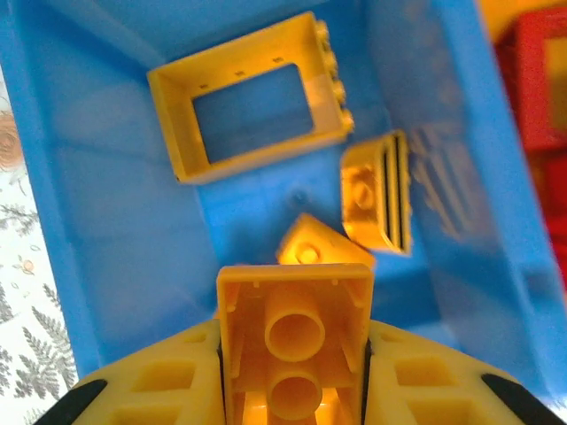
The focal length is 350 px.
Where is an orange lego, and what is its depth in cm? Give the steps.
Position in the image: (296, 320)
Edge pixels: (221, 344), (365, 344)
Apparent size = 365 - 221 = 144 px
Physical size ≈ 3.0 cm
Depth = focal length × physical size / apparent size = 350 × 3.0 / 144 = 7.3 cm
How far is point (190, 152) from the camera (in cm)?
20.5
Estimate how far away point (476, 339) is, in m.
0.142
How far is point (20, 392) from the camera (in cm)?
25.6
